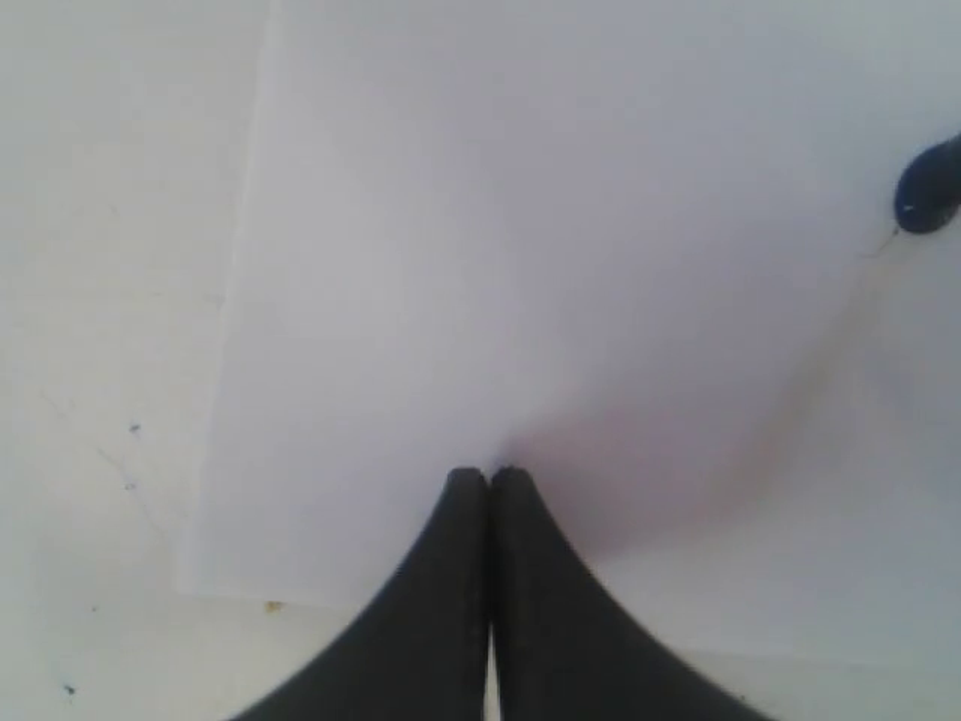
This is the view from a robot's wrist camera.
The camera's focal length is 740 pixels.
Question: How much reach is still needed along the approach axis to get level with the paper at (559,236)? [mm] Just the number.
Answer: 28

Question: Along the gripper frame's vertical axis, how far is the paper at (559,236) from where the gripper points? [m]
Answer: up 0.041

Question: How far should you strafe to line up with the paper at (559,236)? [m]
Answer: right 0.013

